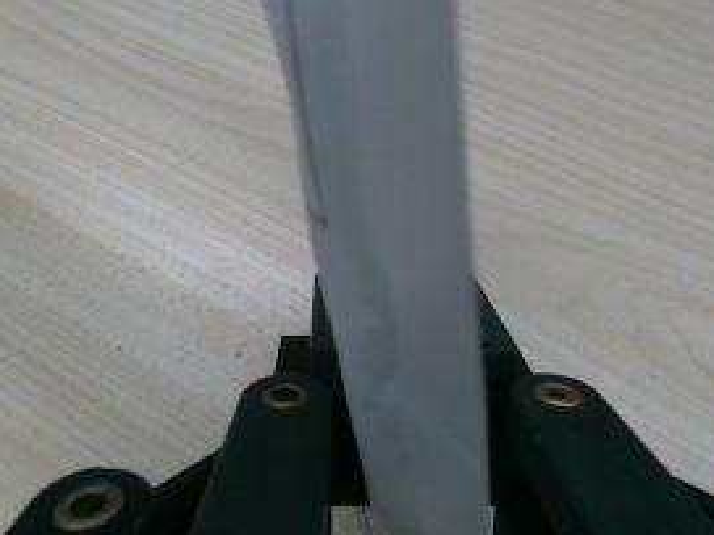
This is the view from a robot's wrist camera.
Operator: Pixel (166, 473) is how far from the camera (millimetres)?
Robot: approx. 130 mm
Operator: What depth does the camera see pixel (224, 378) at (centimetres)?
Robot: approx. 15 cm
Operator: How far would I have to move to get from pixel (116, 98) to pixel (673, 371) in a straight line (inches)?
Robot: approx. 8 in
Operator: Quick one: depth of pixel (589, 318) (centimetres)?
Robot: approx. 17 cm
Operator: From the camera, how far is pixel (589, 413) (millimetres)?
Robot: approx. 71 mm
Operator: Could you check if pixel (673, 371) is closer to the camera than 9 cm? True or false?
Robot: false
